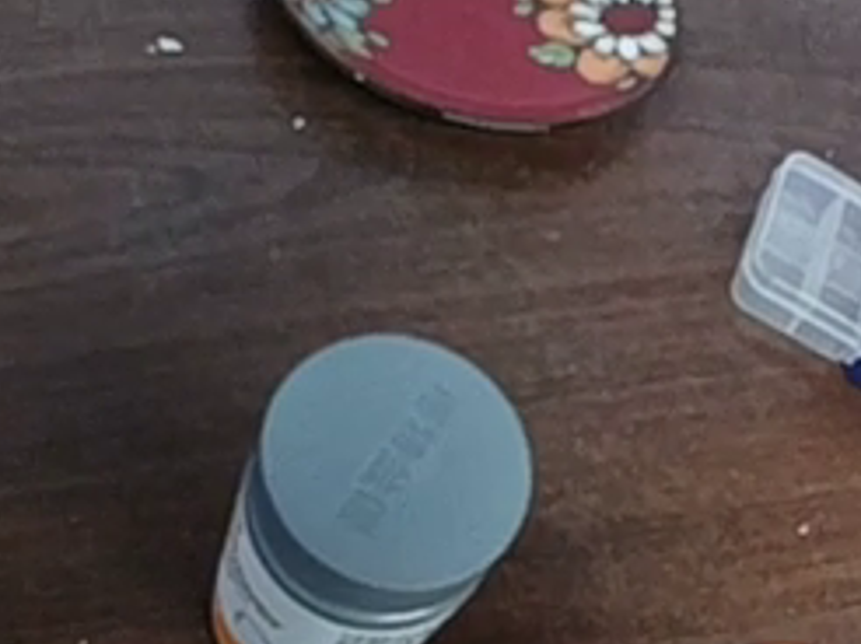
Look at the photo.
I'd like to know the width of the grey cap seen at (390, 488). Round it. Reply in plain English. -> 0.05 metres or so.
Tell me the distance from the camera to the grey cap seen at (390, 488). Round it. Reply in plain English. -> Close to 0.21 metres.
